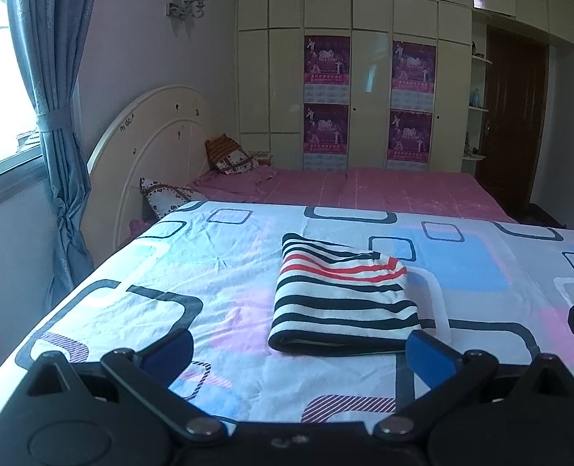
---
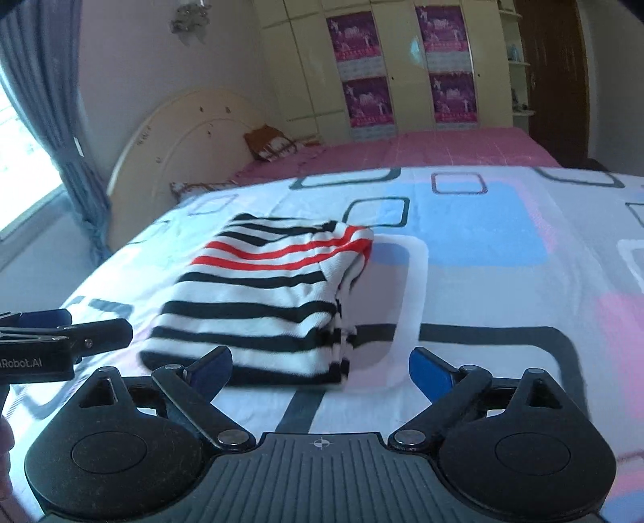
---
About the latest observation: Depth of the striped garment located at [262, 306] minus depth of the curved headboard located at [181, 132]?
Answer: -1013 mm
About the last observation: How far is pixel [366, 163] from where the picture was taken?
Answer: 1567 mm
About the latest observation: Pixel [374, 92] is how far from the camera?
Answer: 2176 mm
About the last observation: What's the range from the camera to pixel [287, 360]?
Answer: 234 mm
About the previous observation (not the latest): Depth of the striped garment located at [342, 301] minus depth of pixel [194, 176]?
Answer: -1493 mm
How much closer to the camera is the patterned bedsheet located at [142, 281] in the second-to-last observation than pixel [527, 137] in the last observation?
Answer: 846 mm
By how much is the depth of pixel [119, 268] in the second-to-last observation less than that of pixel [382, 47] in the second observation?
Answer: 1296 mm
